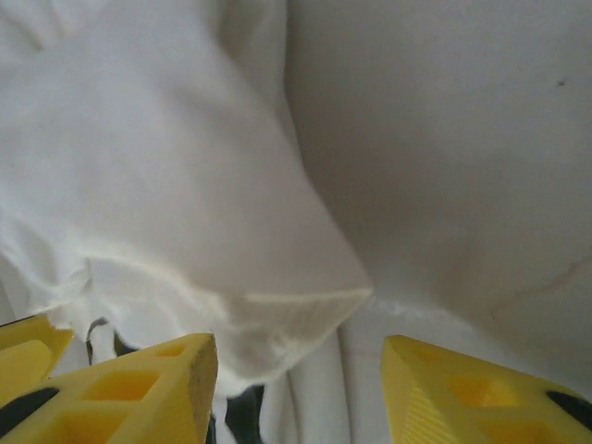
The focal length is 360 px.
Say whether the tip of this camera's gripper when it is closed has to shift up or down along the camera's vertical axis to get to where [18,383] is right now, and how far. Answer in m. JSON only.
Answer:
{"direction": "down", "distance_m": 0.049}

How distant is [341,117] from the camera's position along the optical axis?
100 millimetres

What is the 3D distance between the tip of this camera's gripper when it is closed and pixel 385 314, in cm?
3.2

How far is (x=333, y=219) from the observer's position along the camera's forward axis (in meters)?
0.11

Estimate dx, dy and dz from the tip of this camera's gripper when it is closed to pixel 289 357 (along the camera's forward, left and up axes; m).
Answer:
(0.009, 0.003, -0.005)

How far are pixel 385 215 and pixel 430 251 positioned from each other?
1.5 centimetres

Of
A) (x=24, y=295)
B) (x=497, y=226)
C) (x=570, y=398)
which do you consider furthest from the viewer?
(x=24, y=295)

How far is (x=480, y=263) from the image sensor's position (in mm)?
88

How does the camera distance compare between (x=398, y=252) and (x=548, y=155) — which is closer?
(x=548, y=155)

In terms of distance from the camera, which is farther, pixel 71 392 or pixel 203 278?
pixel 203 278

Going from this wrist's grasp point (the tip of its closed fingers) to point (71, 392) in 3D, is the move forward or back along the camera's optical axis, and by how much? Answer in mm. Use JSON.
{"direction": "back", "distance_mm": 30}

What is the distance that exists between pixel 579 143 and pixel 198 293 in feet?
0.30

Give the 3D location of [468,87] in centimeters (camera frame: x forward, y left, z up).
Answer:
(7.9, -3.8, 2.9)

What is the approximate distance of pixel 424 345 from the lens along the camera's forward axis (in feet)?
0.27

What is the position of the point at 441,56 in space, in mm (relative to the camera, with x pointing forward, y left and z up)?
(80, -33, 37)

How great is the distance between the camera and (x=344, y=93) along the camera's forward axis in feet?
0.32

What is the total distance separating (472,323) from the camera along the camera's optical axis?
3.70 inches

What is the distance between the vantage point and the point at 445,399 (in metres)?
0.06

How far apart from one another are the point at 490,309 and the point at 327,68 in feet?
0.25

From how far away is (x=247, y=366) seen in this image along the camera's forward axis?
0.339 feet

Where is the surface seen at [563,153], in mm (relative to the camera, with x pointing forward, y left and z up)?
(72, -54, 14)

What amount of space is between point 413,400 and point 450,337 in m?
0.03

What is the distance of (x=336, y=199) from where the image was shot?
110 millimetres

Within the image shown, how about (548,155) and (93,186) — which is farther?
(93,186)

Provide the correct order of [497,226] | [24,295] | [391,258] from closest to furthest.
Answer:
[497,226]
[391,258]
[24,295]

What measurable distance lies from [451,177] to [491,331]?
0.134 feet

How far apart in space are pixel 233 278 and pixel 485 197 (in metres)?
0.06
